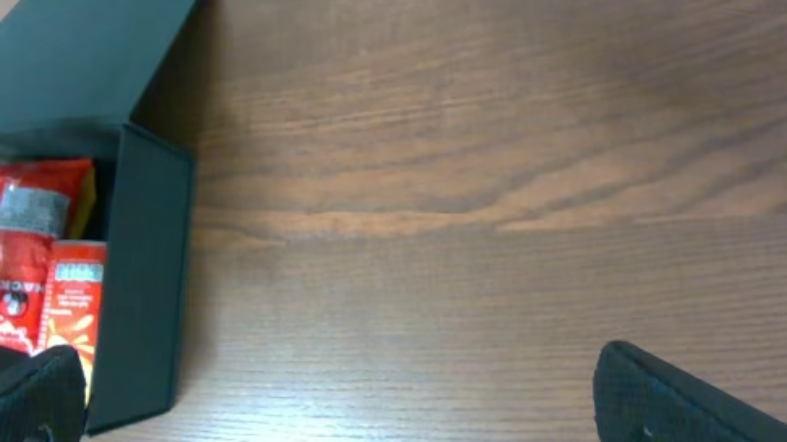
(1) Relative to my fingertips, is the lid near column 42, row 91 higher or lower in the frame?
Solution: higher
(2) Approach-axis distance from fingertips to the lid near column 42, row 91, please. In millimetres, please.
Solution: 284 millimetres
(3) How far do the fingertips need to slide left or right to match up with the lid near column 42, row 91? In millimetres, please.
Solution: left: 202 millimetres
